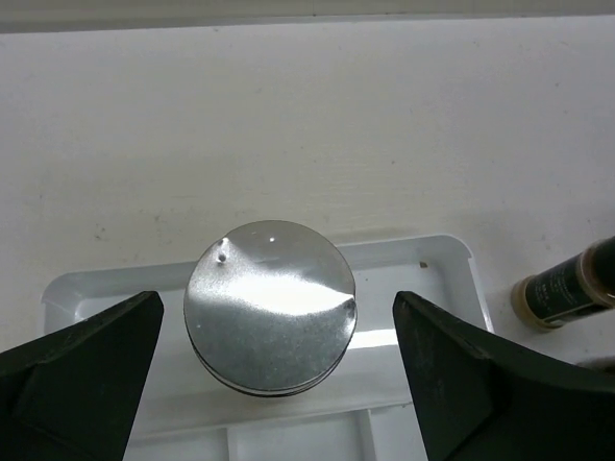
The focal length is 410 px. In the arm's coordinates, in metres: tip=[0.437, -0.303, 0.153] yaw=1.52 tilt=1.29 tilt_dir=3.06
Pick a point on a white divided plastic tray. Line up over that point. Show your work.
White divided plastic tray: at (343, 438)
Going straight down, the gripper lands at: (275, 301)
Offset right in the image ≈ 0.050 m
Offset up in the image ≈ -0.049 m
Image right, in the arm's axes = (cos(yaw), sin(yaw)) = (cos(1.52), sin(1.52)) = (0.051, 0.999)
Image up, in the arm's axes = (-sin(yaw), cos(yaw)) = (-0.999, 0.051)
Move = offset right * image right + offset up * image up = 0.050 * (0.051, 0.999) + (-0.049) * (-0.999, 0.051) = (0.052, 0.047) m
Goal = tip + move = (0.437, -0.303) + (0.052, 0.047) = (0.489, -0.256) m
Distance to move = sqrt(0.052^2 + 0.047^2) = 0.070 m
Lined up already (within 0.02 m)? 0.070 >= 0.02, so no
